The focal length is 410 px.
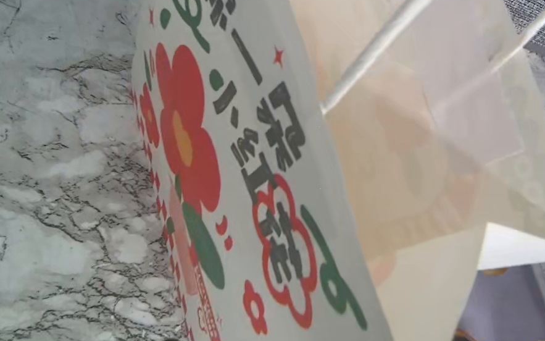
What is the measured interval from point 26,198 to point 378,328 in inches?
11.73

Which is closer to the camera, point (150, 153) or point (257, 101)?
point (257, 101)

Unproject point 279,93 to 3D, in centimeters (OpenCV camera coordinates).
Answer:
(0.3, -2.3, 13.0)

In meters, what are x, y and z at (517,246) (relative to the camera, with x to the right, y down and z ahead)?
(0.083, 0.023, 0.135)

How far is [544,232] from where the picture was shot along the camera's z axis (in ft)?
0.46

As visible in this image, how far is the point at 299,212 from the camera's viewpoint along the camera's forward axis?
0.13 metres

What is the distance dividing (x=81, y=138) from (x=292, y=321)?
25.9 cm

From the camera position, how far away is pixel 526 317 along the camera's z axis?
46.8 cm

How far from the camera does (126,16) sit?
38.3 centimetres

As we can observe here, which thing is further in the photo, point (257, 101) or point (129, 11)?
point (129, 11)

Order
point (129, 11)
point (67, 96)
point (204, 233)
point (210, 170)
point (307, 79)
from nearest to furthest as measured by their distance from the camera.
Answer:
point (307, 79)
point (210, 170)
point (204, 233)
point (67, 96)
point (129, 11)

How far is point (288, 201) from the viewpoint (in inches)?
5.47

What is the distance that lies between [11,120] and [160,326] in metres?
0.18

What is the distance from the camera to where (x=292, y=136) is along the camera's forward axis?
0.417 feet

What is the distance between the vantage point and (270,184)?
0.15 meters

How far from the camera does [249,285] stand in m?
0.19

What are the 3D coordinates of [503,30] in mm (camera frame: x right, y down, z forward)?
(95, -53, 155)

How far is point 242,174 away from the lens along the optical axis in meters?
0.17

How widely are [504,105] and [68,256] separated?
304mm

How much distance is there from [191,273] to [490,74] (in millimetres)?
212

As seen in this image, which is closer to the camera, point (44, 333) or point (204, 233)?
point (204, 233)

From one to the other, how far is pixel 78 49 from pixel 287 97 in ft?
0.98

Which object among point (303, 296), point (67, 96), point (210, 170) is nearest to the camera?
point (303, 296)
